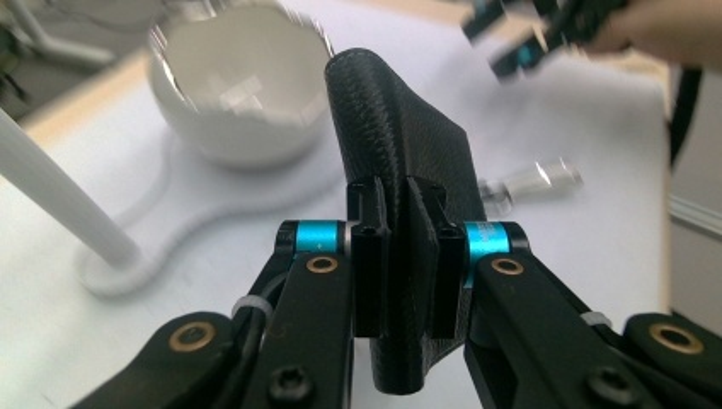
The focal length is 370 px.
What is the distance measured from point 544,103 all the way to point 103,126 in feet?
1.36

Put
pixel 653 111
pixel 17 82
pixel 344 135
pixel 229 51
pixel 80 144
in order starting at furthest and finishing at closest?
pixel 17 82
pixel 653 111
pixel 80 144
pixel 229 51
pixel 344 135

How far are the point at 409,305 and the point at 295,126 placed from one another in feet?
0.65

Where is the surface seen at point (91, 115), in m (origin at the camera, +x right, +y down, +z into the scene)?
(-0.247, -0.082, 0.336)

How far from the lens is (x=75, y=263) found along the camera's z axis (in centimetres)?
24.4

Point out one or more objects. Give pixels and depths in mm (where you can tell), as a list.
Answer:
- white bowl (230, 94): 252 mm
- blurred key fob (533, 181): 305 mm
- black textured wallet (401, 154)
- white table cover (77, 339): 218 mm

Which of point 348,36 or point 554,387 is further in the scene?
point 348,36

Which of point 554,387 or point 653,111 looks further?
point 653,111

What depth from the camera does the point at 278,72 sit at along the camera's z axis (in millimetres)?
263

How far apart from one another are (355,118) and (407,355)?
7.6 cm

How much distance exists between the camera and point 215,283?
9.53 inches

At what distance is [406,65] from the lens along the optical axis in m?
0.40

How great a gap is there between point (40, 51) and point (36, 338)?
1907 millimetres

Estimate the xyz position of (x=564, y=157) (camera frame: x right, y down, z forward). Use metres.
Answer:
(0.178, -0.041, 0.323)

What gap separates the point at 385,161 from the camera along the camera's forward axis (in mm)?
116

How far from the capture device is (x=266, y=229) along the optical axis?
26.9 centimetres

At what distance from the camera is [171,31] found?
9.49 inches

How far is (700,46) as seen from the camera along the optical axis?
0.30 metres
